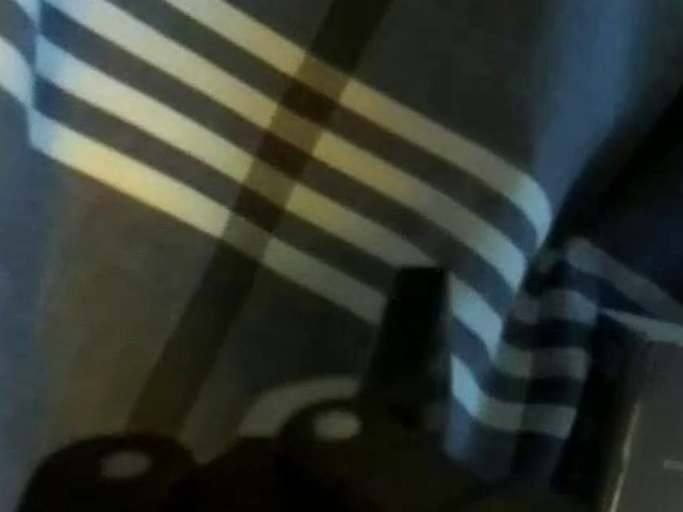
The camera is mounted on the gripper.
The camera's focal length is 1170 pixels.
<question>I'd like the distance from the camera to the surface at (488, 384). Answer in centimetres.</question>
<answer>21.6 centimetres.</answer>
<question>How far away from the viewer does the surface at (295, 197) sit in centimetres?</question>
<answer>20.9 centimetres from the camera.</answer>
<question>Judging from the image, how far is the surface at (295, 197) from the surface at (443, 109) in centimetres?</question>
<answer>Just about 3.1 centimetres.</answer>
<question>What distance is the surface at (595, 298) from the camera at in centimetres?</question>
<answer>Around 22.2 centimetres.</answer>
